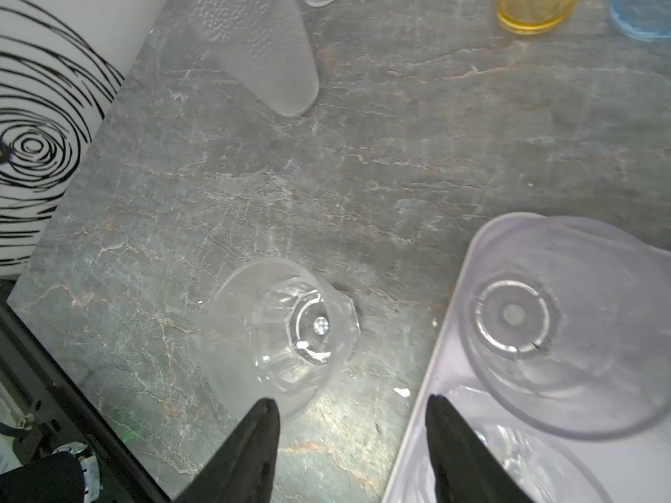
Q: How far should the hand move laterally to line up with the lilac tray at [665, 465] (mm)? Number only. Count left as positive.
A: -187
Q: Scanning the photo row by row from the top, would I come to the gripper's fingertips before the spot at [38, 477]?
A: yes
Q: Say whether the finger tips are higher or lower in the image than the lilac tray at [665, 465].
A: higher
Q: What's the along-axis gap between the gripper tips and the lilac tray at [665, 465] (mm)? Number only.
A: 31
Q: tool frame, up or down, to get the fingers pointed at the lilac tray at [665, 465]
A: down
